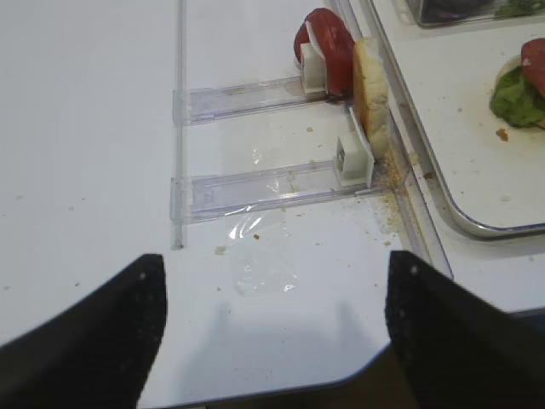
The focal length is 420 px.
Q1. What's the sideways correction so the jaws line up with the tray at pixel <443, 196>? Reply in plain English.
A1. I need to move sideways to line up with the tray at pixel <443, 196>, and the move is 127 millimetres to the right.

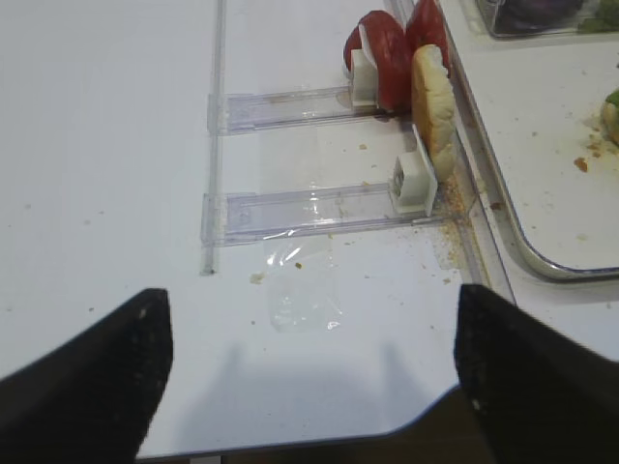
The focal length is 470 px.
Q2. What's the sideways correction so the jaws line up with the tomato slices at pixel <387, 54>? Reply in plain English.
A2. I need to move sideways to line up with the tomato slices at pixel <387, 54>, and the move is 55 millimetres to the right.

